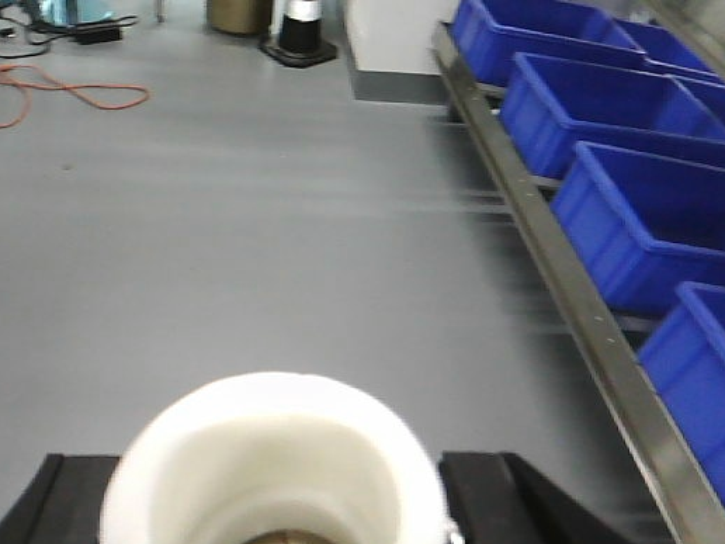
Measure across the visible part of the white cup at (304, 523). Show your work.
Physical size: about 4.8 cm
Endpoints: (100, 523), (448, 523)
Apparent size = 448 - 100 = 348 px
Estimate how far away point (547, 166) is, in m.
1.641
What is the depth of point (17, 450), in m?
1.415
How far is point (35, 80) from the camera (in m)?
2.451
